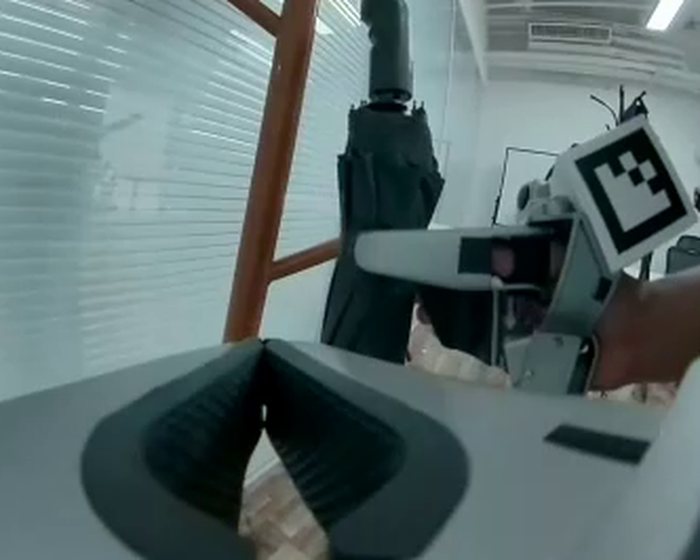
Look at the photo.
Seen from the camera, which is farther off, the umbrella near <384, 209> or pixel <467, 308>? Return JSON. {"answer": "pixel <467, 308>"}
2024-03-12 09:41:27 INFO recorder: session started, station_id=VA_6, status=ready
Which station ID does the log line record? VA_6
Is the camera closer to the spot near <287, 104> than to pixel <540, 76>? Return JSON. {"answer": true}
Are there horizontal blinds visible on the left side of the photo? Yes, horizontal blinds are visible on the left side.
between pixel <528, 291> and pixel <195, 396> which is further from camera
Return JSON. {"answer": "pixel <528, 291>"}
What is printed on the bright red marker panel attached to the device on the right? The marker panel is not red; it is white with a black square pattern printed on it.
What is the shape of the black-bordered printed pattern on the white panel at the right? The printed pattern is square in outline.
